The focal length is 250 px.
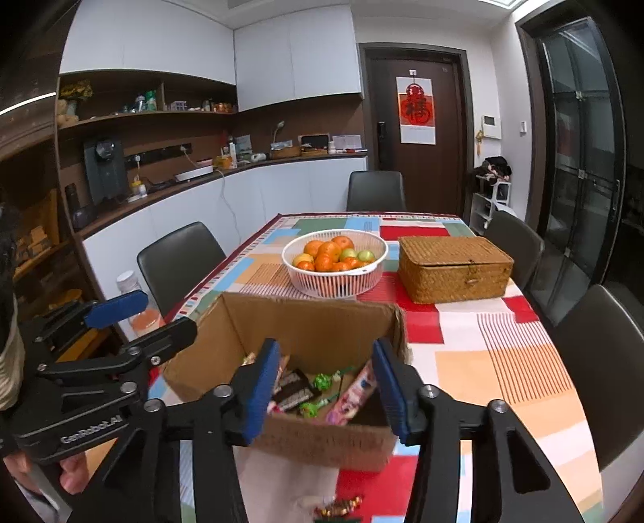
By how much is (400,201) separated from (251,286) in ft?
4.138

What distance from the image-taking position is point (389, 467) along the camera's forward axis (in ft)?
0.745

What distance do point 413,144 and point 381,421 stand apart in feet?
7.646

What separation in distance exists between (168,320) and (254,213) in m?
1.545

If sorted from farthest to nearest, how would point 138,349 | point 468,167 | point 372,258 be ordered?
point 468,167, point 372,258, point 138,349

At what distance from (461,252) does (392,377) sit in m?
0.489

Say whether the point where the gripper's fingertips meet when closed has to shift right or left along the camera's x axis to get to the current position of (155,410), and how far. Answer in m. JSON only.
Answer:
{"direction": "left", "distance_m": 0.062}

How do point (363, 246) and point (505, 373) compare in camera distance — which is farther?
point (363, 246)

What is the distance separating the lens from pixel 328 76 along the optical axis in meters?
1.411

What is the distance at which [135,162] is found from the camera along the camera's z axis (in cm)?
108.2

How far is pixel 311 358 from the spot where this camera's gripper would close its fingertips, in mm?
224

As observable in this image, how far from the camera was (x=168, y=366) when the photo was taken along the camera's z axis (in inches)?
8.17

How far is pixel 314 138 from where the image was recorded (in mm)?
1914

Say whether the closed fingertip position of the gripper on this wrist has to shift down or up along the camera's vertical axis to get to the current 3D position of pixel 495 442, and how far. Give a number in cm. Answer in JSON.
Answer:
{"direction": "down", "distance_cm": 1.7}

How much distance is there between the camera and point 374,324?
0.918 ft

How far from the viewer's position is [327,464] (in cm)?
22.4

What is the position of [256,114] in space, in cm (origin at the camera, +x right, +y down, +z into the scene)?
(-64.4, -151.8, 188.7)

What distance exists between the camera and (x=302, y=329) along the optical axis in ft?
1.020

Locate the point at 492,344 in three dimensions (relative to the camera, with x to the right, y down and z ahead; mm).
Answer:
(306, 123, 368)

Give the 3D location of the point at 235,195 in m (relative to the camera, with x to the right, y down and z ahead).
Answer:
(-0.642, -0.582, 1.613)

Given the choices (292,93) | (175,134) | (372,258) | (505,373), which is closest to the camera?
(505,373)

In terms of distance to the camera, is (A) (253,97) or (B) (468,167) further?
(B) (468,167)

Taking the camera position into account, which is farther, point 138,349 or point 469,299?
point 469,299

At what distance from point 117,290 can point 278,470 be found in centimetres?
98.1

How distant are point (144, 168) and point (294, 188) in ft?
3.923

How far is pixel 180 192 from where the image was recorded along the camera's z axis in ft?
3.622

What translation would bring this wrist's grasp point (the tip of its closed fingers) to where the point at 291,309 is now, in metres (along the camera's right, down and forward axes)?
(-0.042, 0.002, 0.167)
